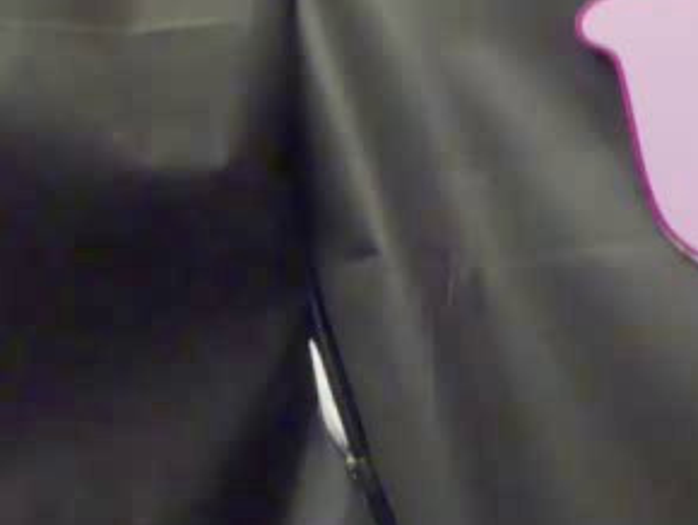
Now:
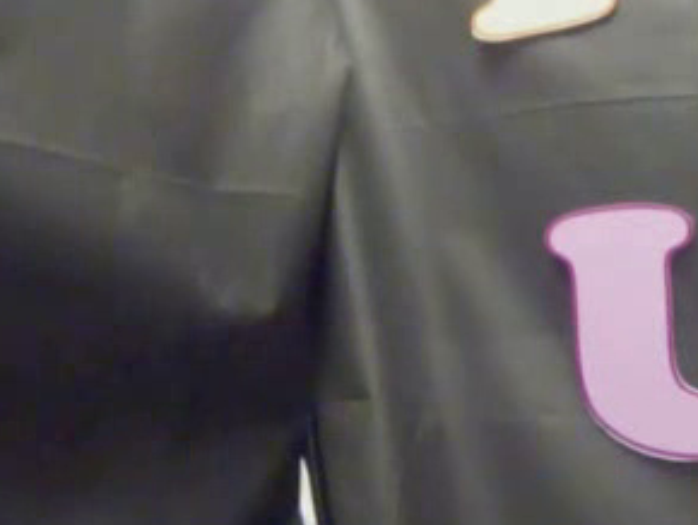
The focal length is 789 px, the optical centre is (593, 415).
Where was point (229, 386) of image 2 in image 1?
[190, 268]
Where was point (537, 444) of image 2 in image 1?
[604, 284]
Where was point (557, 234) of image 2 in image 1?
[592, 20]
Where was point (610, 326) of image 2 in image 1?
[677, 122]
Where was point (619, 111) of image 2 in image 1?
out of view
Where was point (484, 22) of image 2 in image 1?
out of view
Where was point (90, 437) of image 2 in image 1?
out of view
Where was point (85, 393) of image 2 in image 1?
out of view
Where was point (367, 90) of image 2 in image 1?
out of view
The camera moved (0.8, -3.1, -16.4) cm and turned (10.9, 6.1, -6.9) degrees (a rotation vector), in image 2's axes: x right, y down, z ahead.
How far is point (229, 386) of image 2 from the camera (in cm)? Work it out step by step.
Match in image 1: (190, 268)
Lens distortion: too large to triangulate
Estimated depth ≈ 57.9 cm
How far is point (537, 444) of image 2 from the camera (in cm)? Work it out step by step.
Match in image 1: (604, 284)
Lens distortion: too large to triangulate
Estimated depth ≈ 70.0 cm
